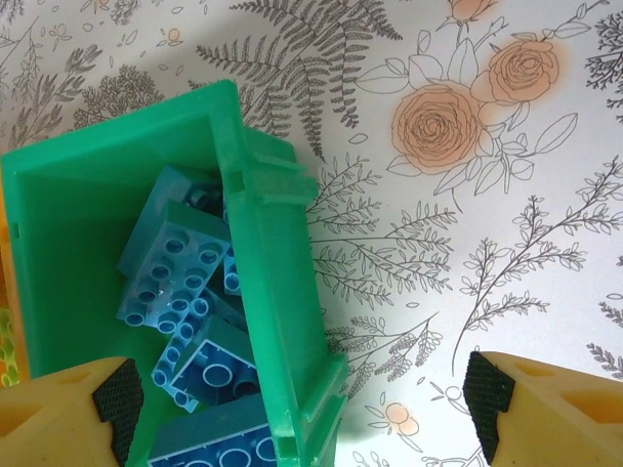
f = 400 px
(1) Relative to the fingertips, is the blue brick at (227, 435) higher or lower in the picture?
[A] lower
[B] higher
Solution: [A]
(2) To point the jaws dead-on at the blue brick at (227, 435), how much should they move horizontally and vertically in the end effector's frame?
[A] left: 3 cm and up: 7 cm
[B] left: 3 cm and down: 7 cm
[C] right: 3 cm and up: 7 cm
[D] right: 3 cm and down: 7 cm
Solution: [B]
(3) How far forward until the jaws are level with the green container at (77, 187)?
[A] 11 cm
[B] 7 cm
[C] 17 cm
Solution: [A]
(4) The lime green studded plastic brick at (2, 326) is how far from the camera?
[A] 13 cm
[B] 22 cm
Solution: [B]
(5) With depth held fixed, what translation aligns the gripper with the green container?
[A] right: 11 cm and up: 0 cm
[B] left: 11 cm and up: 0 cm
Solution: [B]
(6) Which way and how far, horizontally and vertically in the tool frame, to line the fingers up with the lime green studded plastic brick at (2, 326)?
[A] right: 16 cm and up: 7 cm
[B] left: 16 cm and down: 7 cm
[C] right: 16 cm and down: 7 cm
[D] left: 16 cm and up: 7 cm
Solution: [B]
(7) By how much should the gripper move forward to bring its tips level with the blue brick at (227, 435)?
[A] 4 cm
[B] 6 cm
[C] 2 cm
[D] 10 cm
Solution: [A]
